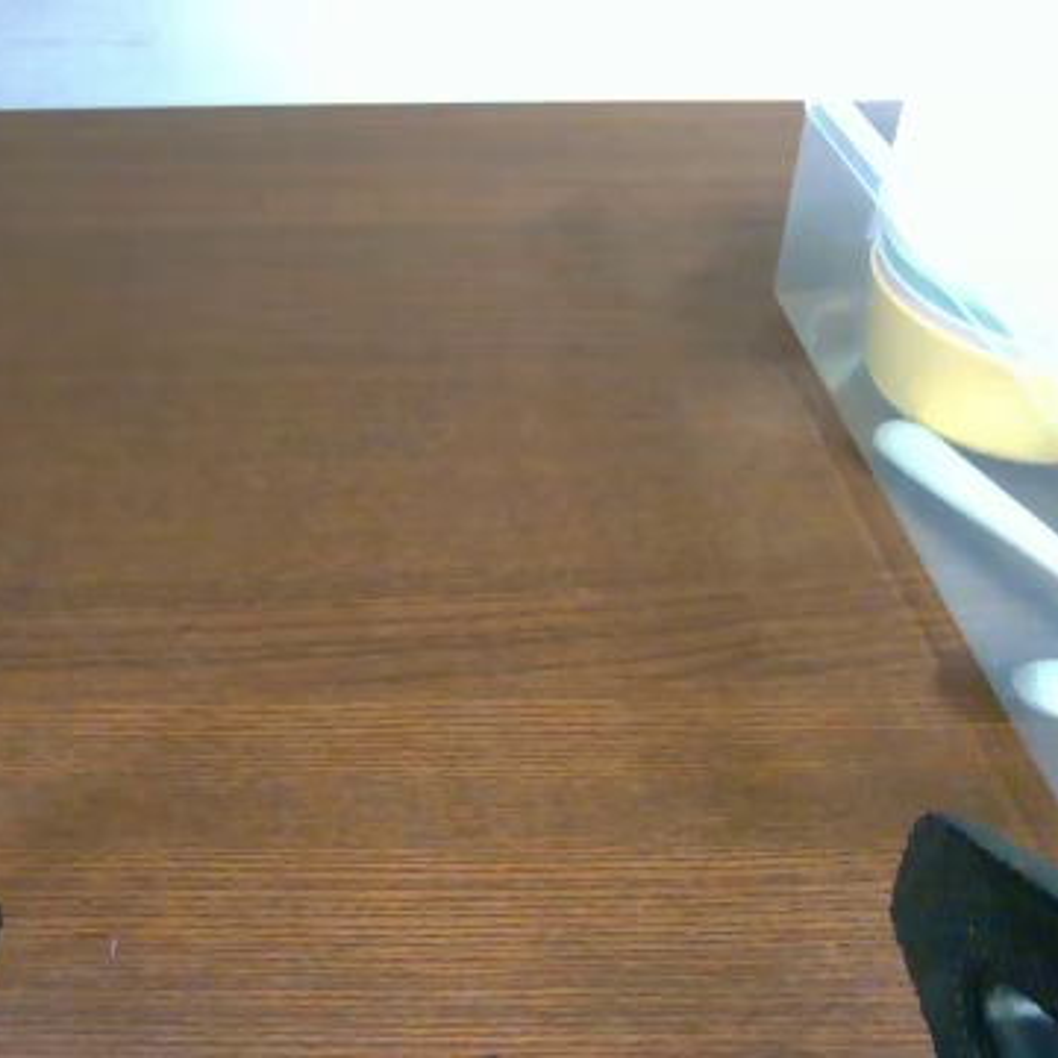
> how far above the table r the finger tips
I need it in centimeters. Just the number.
14.0
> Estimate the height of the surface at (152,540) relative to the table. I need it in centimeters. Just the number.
0.0
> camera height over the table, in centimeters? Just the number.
23.2
